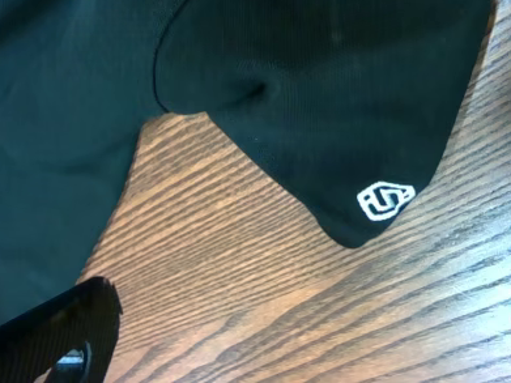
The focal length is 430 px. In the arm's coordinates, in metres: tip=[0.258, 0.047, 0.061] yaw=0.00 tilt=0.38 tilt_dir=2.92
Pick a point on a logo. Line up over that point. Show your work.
Logo: at (382, 199)
Where the gripper would land: (371, 207)
Offset right in the image ~ 0.003 m
Offset up in the image ~ 0.003 m
Image right, in the arm's axes = (cos(yaw), sin(yaw)) = (cos(0.00), sin(0.00)) = (1.000, 0.000)
Image up, in the arm's axes = (-sin(yaw), cos(yaw)) = (0.000, 1.000)
Move = offset right * image right + offset up * image up = 0.003 * (1.000, 0.000) + 0.003 * (0.000, 1.000) = (0.003, 0.003) m
Goal = tip + move = (0.258, 0.047) + (0.003, 0.003) = (0.261, 0.050) m
Distance to move = sqrt(0.003**2 + 0.003**2) = 0.004 m
Lined up before moving (within 0.02 m)? 0.004 < 0.02, so yes
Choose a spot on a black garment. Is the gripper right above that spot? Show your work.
Black garment: at (289, 22)
Where the gripper would land: (371, 207)
Offset right in the image ~ -0.031 m
Offset up in the image ~ 0.056 m
Image right, in the arm's axes = (cos(yaw), sin(yaw)) = (cos(0.00), sin(0.00)) = (1.000, 0.000)
Image up, in the arm's axes = (-sin(yaw), cos(yaw)) = (0.000, 1.000)
Move = offset right * image right + offset up * image up = -0.031 * (1.000, 0.000) + 0.056 * (0.000, 1.000) = (-0.031, 0.056) m
Goal = tip + move = (0.258, 0.047) + (-0.031, 0.056) = (0.227, 0.103) m
Distance to move = sqrt((-0.031)**2 + 0.056**2) = 0.064 m
Lined up (within 0.02 m)? 0.064 >= 0.02, so no
